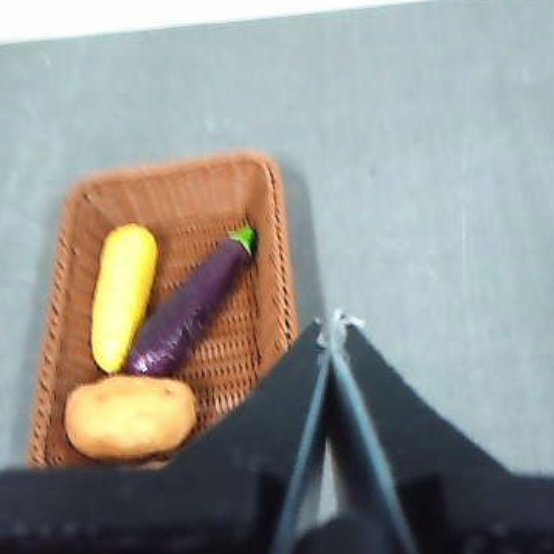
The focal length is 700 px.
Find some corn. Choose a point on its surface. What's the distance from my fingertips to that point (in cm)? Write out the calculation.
Where the fingertips would meet: pixel (337, 337), depth ≈ 13.4 cm
Corn: pixel (121, 295), depth ≈ 56.1 cm
Ahead = object depth − fingertip depth = 56.1 − 13.4 = 42.7 cm
Right of the fingertips ≈ -17.3 cm
Down from the fingertips ≈ 4.9 cm
Total distance = √(ahead² + right² + down²) = √(42.7² + (-17.3)² + 4.9²) = 46.3 cm
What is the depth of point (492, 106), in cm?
75.4
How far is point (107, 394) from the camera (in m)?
0.491
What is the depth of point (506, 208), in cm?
66.5
